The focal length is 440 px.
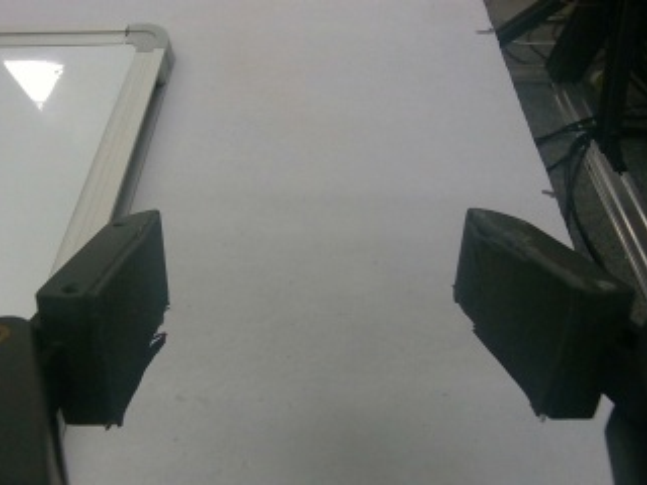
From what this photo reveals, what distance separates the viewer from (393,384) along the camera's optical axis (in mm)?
150

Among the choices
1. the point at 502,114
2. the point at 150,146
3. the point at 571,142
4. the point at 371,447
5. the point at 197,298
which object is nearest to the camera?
the point at 371,447

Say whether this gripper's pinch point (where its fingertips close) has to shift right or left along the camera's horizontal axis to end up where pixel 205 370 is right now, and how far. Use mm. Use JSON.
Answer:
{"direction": "left", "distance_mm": 39}

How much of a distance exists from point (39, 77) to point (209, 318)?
180mm

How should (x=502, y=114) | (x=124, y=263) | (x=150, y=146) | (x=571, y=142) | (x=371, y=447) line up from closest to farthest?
1. (x=124, y=263)
2. (x=371, y=447)
3. (x=150, y=146)
4. (x=502, y=114)
5. (x=571, y=142)

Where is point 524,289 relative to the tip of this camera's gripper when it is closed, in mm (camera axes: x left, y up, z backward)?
(-40, -3, 26)

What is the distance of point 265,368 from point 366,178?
3.82 inches

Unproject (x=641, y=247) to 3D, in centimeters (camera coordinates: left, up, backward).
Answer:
(-72.1, -1.2, -107.1)

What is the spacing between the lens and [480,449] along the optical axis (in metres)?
0.141

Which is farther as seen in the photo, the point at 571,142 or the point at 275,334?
the point at 571,142

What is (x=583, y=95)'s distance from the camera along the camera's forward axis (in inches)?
53.20

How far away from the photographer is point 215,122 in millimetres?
219

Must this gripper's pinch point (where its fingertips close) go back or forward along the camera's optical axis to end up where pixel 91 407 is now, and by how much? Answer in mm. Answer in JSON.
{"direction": "back", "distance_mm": 43}

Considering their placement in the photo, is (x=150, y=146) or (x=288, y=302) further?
(x=150, y=146)

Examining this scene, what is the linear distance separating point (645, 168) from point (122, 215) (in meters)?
1.405

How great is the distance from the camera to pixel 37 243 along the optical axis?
171 millimetres

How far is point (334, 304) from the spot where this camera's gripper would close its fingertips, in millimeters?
56

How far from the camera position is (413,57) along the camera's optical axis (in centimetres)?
25.4

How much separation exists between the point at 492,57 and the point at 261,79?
130 mm

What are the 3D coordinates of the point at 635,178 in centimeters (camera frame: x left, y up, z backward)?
(-79.4, 16.3, -120.0)

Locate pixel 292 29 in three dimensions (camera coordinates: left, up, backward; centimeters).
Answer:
(2.0, 13.0, -26.7)

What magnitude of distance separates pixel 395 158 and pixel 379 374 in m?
0.103

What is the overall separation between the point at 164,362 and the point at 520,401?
120 mm

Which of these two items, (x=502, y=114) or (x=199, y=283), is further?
(x=502, y=114)

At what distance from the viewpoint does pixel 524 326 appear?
3.43 inches

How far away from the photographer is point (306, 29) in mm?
267

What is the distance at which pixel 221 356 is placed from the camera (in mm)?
152
